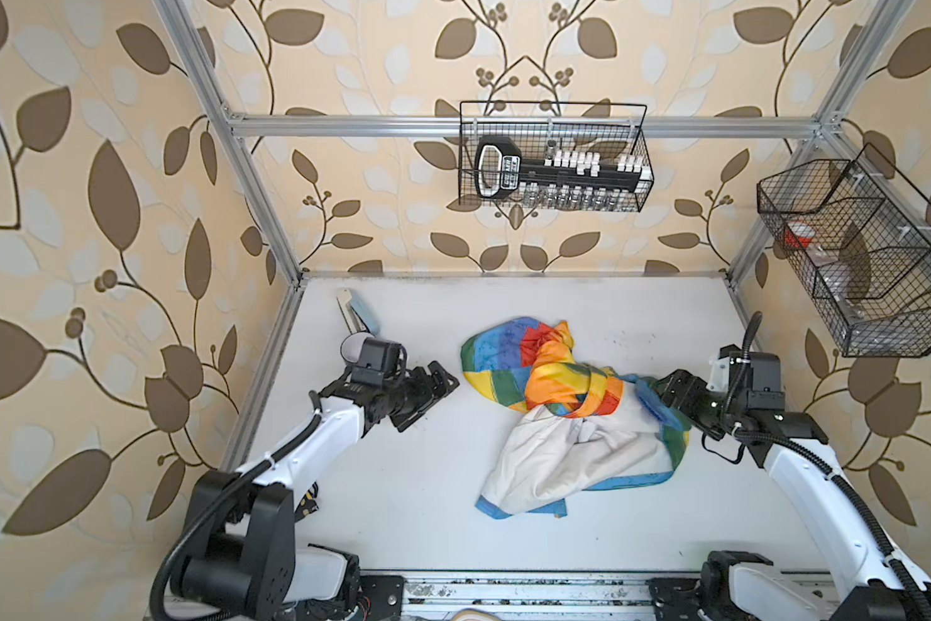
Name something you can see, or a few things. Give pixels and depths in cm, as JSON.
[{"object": "black socket set rail", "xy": [560, 179], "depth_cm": 85.0}]
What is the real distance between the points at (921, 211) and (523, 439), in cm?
75.0
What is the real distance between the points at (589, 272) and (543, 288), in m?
0.134
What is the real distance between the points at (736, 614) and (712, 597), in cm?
5.3
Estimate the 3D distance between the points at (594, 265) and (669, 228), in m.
0.205
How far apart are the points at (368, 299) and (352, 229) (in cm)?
17.7
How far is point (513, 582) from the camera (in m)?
0.781
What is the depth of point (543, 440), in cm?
86.3
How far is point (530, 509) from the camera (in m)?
0.822
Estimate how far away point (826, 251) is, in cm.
84.9
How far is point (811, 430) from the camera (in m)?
0.570
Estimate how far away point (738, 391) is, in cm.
65.6
